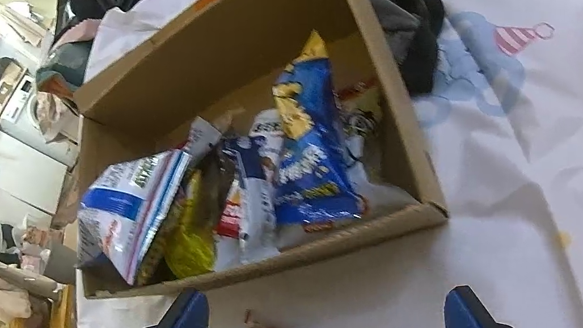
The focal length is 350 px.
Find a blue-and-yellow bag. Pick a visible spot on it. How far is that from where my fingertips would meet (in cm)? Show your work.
Where the fingertips would meet: pixel (328, 294), depth: about 12.9 cm
Blue-and-yellow bag: pixel (309, 156), depth: about 18.5 cm
Forward = object depth - fingertip depth = 18.5 - 12.9 = 5.6 cm
Right of the fingertips: about -1.0 cm
Down from the fingertips: about -5.9 cm
Distance = sqrt(forward^2 + right^2 + down^2) = sqrt(5.6^2 + (-1.0)^2 + (-5.9)^2) = 8.2 cm
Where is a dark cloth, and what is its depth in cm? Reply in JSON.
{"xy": [406, 19], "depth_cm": 24.9}
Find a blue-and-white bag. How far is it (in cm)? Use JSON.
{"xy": [131, 194], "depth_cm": 22.0}
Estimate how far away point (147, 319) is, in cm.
31.2
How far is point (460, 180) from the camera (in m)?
0.219
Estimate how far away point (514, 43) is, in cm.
22.4
